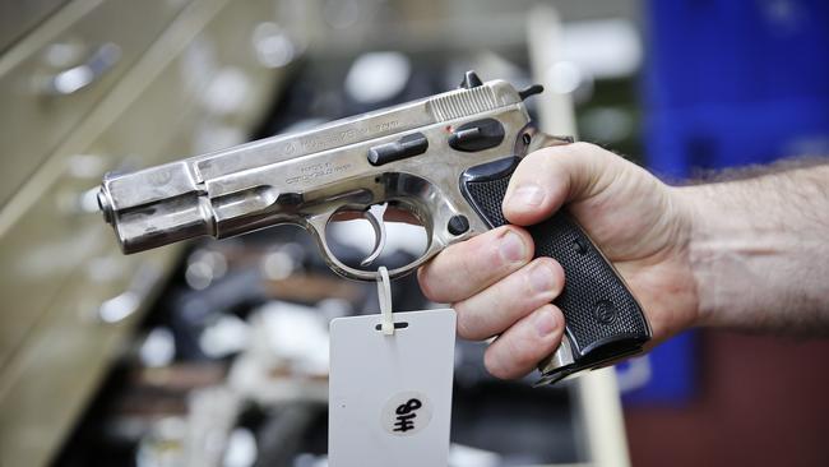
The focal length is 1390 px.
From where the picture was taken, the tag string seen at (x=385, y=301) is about 57 cm away.
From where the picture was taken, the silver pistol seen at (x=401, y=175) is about 60 cm away.
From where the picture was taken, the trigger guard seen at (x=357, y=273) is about 59 cm away.
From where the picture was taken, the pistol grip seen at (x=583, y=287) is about 61 cm away.
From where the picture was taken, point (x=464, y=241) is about 61 cm away.
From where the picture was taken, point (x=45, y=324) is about 76 cm away.
